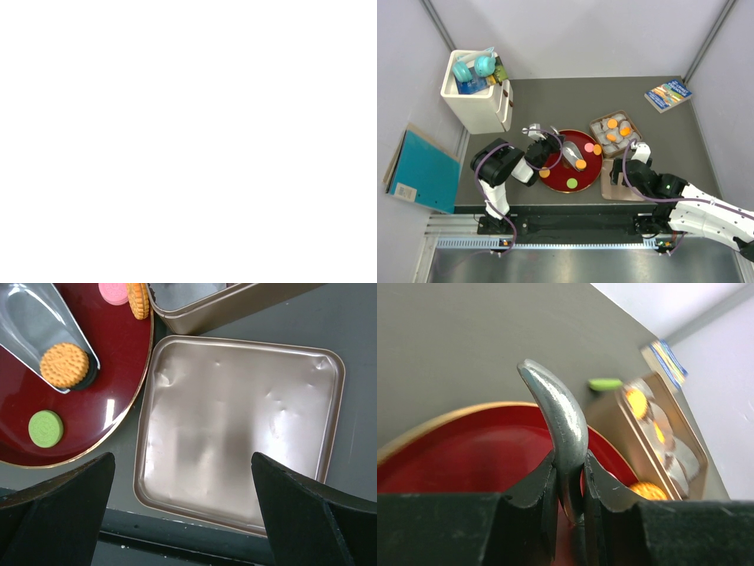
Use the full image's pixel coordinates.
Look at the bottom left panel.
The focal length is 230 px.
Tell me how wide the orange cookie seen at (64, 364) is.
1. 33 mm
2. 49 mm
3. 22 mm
2
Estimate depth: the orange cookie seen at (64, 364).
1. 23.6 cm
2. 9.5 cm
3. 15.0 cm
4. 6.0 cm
1
